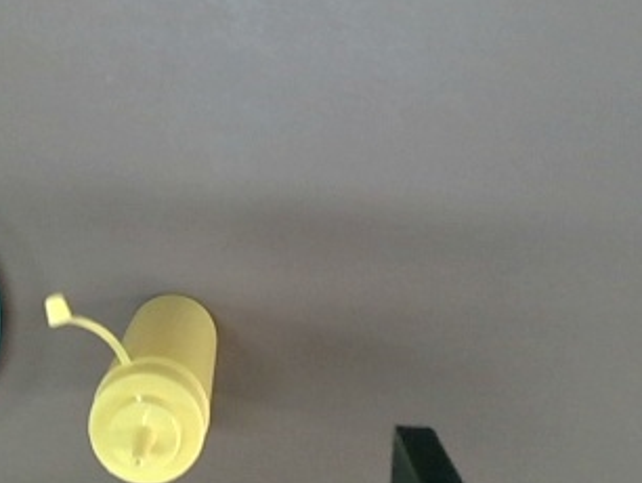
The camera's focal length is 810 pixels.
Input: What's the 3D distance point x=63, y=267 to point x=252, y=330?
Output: 144 mm.
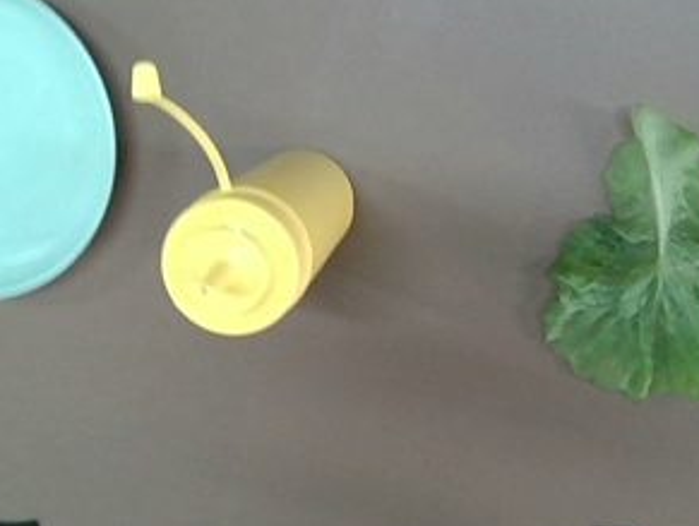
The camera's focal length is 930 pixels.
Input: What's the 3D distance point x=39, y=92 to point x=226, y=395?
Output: 220 mm.
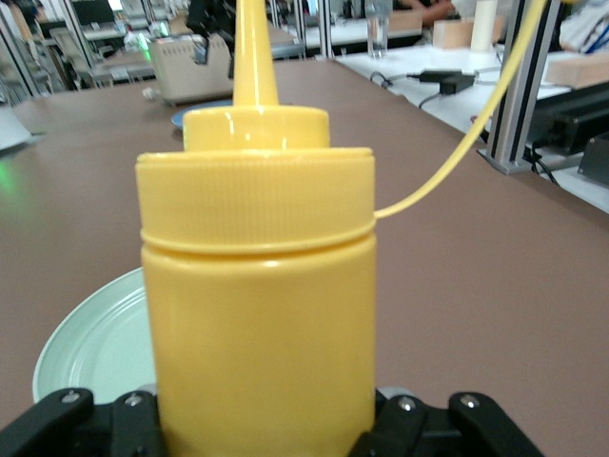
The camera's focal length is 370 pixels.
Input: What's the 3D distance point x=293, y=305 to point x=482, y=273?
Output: 344 mm.
